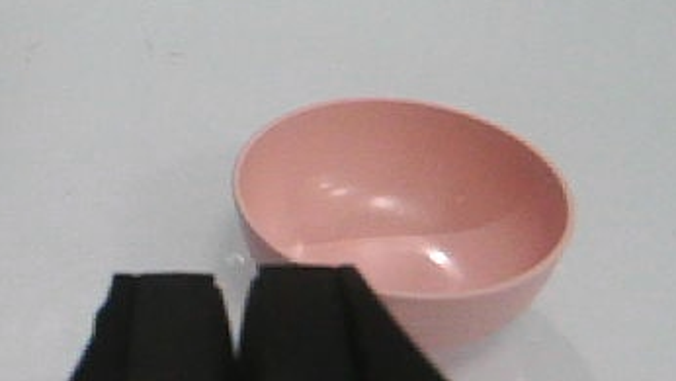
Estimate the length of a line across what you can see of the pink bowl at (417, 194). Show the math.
Real size ≈ 13.4 cm
Edges: (261, 132), (544, 282)
Size in pixels = √((544 - 261)² + (282 - 132)²) = 320 px
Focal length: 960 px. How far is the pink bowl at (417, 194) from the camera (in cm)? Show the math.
Depth = focal length · real size / size in pixels = 960 · 13.4 / 320 = 40.2 cm
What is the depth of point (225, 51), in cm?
61.2
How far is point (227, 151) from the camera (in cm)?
51.3
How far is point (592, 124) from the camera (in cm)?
54.2
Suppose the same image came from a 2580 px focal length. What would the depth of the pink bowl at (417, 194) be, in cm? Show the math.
Depth = focal length · real size / size in pixels = 2580 · 13.4 / 320 = 108.0 cm
